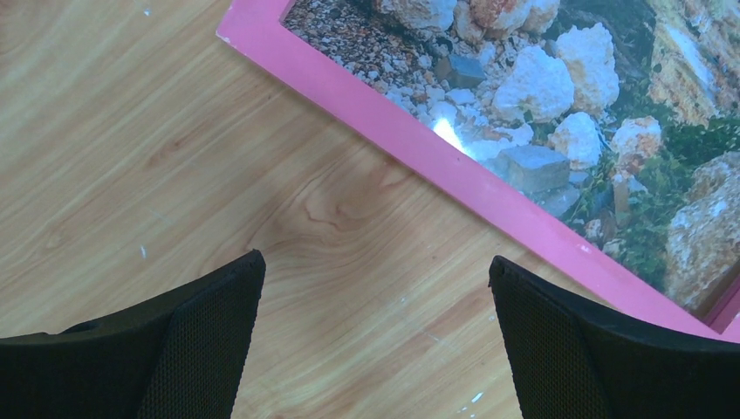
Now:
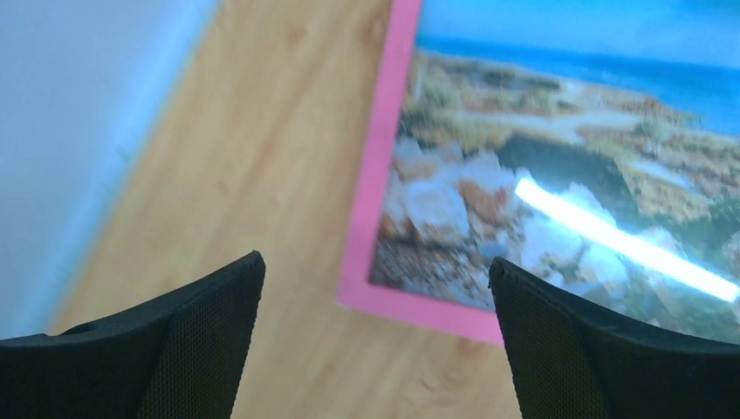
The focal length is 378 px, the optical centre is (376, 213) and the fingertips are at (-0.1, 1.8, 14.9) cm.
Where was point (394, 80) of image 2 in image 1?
out of view
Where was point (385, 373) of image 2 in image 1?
[258, 177]
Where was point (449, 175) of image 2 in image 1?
out of view
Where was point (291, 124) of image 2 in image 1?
out of view
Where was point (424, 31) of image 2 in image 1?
out of view
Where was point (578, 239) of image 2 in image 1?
[570, 97]
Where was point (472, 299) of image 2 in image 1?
[415, 119]
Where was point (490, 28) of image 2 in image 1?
out of view
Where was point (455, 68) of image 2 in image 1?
out of view
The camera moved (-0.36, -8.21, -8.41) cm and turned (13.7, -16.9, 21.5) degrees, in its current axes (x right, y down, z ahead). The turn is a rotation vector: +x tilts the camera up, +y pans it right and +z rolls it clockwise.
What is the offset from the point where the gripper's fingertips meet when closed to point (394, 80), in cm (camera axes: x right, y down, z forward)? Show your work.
Match in image 1: out of view, so can't triangulate
Depth ~ 30.2 cm
Right of the camera = (x - centre x) * depth / focal length = (394 - 376) * 30.2 / 378 = 1.4 cm
Down from the camera = (y - centre y) * depth / focal length = (80 - 213) * 30.2 / 378 = -10.6 cm
From the fingertips = (right, down, depth) - fingertips = (1.4, -10.6, 30.2) - (-0.1, 1.8, 14.9) = (1.5, -12.4, 15.3) cm
Between the fingers? no
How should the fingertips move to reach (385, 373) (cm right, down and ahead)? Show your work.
Match in image 1: (258, 177)
Lens distortion: small
Without the rotation = (258, 177) rotated by (-13.7, 16.9, -21.5) degrees = (382, 290)
Disparity in y = 290 - 373 = -83 px
Pixels from centre = 290 - 213 = 77 px
Depth = (focal length * move down - pixels from centre * move ahead) / disparity = (378 * (-8.21) - 77 * (-8.41)) / (-83) = (-3103.38 - (-647.57)) / (-83) = -2455.81 / (-83) = 29.6 cm
Right of the camera = (x - centre x) * depth / focal length = (385 - 376) * 29.6 / 378 = 0.7 cm
Down from the camera = (y - centre y) * depth / focal length = (373 - 213) * 29.6 / 378 = 12.5 cm
From the fingertips = (right, down, depth) - fingertips = (0.7, 12.5, 29.6) - (-0.1, 1.8, 14.9) = (0.8, 10.7, 14.7) cm
Between the fingers? no
